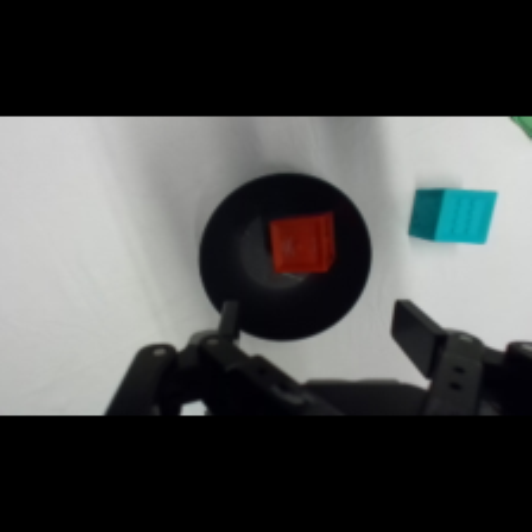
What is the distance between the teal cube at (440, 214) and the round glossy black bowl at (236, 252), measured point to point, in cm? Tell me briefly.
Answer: Roughly 22.0 centimetres.
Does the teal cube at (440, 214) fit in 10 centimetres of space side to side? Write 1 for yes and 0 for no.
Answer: 1
